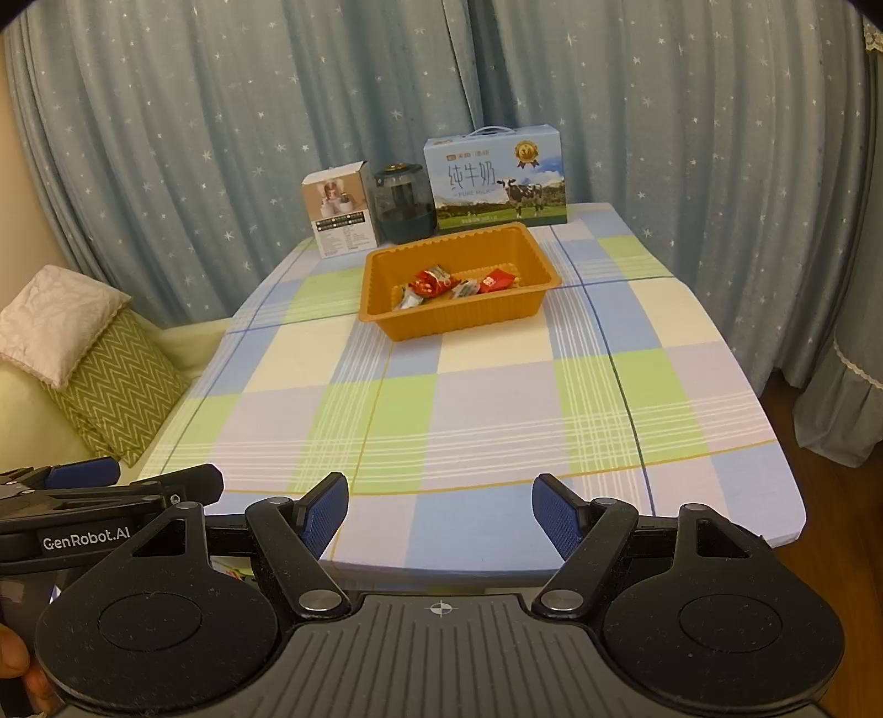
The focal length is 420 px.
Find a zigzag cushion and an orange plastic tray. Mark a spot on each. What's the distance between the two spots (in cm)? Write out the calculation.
Zigzag cushion: pixel (124, 387), depth: about 97.3 cm
Orange plastic tray: pixel (473, 253), depth: about 67.5 cm
Gap in the image plane: about 102.8 cm
Depth gap = 97.3 - 67.5 = 29.8 cm
Total distance = sqrt(gap in the image plane^2 + depth gap^2) = sqrt(102.8^2 + 29.8^2) = 107.0 cm
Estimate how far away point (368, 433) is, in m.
0.461
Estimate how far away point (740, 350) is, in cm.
117.3
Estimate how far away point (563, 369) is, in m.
0.481
